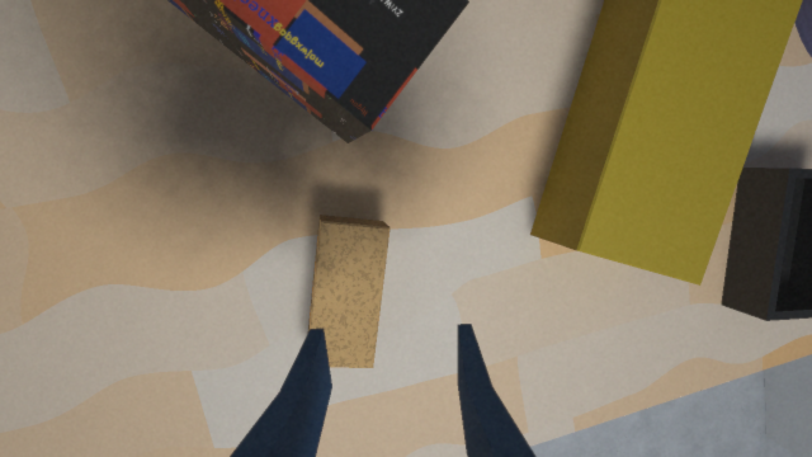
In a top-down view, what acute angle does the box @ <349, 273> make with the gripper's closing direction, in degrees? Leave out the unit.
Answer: 80
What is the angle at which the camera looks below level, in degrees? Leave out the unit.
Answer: 75
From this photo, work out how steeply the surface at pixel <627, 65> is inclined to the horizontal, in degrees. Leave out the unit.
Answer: 90
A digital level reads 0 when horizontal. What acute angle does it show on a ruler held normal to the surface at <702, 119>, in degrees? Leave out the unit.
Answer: 90
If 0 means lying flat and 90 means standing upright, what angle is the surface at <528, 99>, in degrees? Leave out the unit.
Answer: 0
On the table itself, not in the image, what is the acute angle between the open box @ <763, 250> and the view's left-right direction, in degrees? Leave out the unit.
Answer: 89
